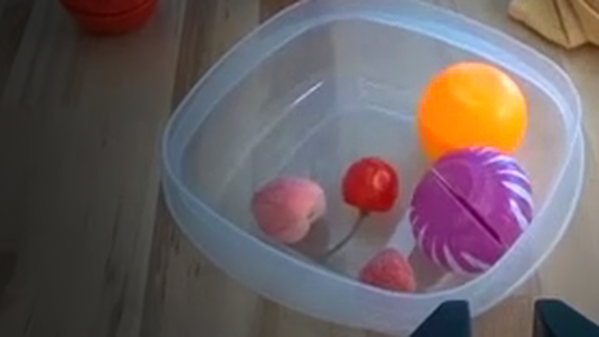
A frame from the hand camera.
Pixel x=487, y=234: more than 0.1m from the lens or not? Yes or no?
Yes.

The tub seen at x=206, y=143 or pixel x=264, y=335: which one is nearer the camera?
Pixel x=264, y=335.

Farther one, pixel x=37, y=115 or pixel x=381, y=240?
Pixel x=37, y=115.

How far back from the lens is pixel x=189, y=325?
0.313m.

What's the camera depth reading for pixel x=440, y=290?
0.309m.

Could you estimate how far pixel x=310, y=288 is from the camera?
0.308m.

